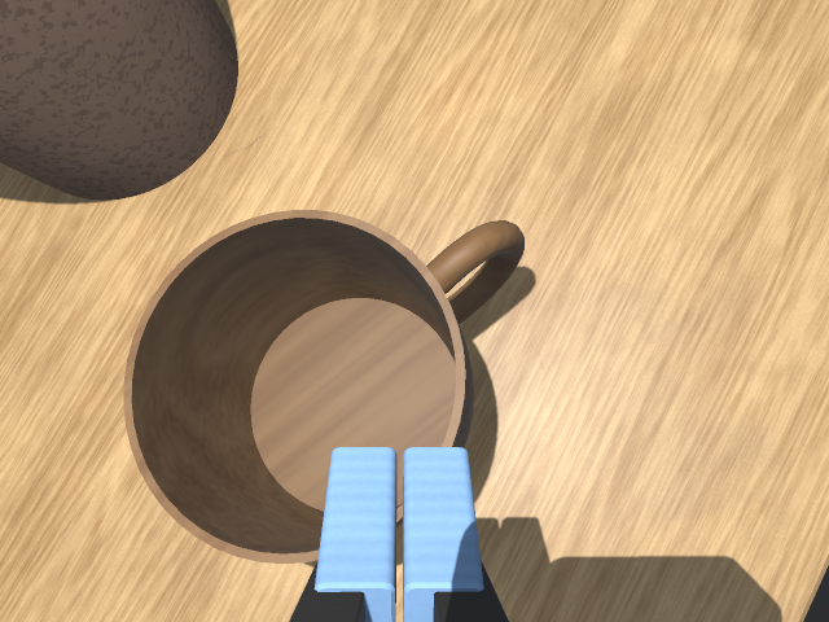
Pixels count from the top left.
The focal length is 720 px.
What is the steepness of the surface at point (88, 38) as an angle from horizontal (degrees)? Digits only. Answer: 88
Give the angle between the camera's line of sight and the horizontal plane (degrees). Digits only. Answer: 75
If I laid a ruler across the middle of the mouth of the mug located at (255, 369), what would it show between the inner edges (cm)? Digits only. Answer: 9
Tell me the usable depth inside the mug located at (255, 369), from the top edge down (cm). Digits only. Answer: 8
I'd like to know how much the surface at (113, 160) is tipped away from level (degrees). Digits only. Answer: 86
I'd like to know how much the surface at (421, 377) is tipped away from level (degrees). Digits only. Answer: 0
